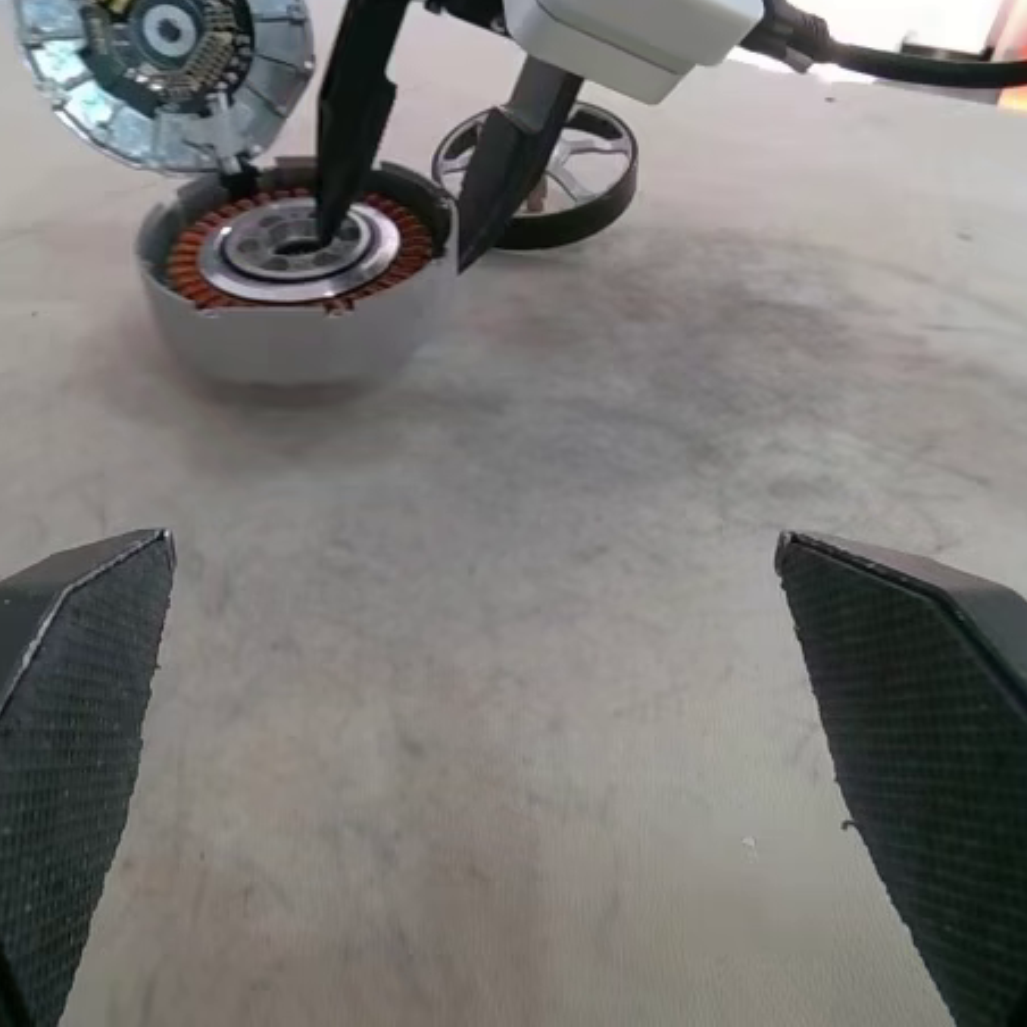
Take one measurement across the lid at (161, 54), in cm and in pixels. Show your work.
True span ~ 7.6 cm
Opposite edges: (26, 54), (312, 54)
Apparent span = 312 - 26 = 286 px
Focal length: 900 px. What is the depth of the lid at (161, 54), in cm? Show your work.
Depth = focal length * true span / apparent span = 900 * 7.6 / 286 = 23.9 cm
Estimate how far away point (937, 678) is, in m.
0.073
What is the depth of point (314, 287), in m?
0.245
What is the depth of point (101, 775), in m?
0.080
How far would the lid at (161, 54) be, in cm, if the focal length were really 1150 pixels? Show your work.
Depth = focal length * true span / apparent span = 1150 * 7.6 / 286 = 30.6 cm
